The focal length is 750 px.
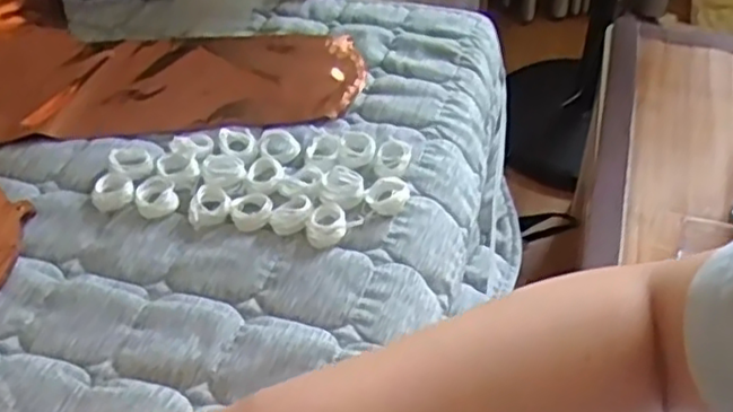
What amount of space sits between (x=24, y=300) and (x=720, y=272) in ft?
1.344

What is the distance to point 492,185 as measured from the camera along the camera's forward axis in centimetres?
77.5

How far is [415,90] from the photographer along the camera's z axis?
2.004 ft

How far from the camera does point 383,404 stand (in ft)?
1.188

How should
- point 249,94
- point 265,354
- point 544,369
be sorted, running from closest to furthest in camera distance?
point 544,369, point 265,354, point 249,94

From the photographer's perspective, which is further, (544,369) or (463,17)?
(463,17)

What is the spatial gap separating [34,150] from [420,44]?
325 millimetres

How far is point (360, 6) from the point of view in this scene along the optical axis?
0.700 metres

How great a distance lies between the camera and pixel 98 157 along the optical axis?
0.574 meters

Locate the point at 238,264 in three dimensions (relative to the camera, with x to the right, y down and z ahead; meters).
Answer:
(-0.083, 0.038, 0.493)

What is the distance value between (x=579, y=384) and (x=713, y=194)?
0.899 meters

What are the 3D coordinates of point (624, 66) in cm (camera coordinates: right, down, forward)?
(41.9, -22.8, 120.8)

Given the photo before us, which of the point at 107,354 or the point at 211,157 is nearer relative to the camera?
the point at 107,354

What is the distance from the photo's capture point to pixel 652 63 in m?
1.226

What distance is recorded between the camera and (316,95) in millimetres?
623

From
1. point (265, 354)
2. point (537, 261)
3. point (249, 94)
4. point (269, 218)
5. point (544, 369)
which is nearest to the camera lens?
point (544, 369)

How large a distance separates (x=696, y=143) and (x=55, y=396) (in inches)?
38.69

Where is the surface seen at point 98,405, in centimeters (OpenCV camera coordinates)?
(-15.2, 11.3, 43.3)

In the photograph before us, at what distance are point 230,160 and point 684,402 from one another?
1.109ft

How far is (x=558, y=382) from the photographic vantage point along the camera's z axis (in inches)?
14.70

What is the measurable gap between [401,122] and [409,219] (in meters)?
0.100

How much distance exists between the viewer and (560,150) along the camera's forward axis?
173.3 centimetres

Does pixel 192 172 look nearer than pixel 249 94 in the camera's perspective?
Yes
